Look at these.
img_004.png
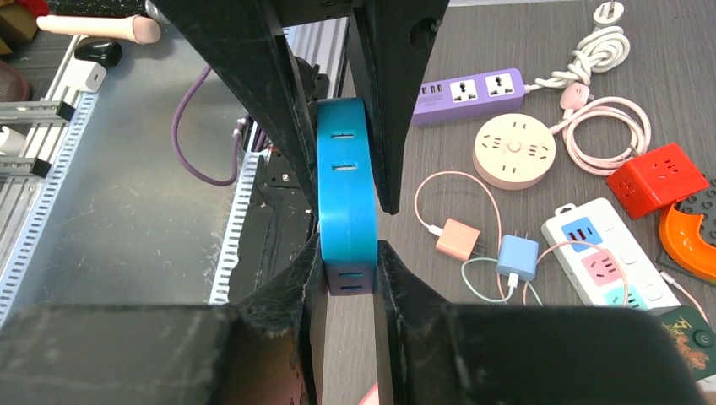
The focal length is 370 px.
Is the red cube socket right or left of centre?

right

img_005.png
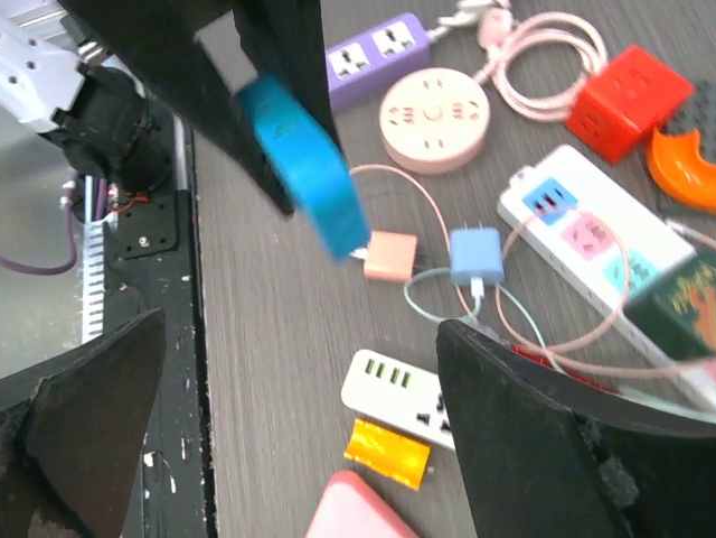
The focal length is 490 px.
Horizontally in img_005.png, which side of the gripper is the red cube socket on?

right

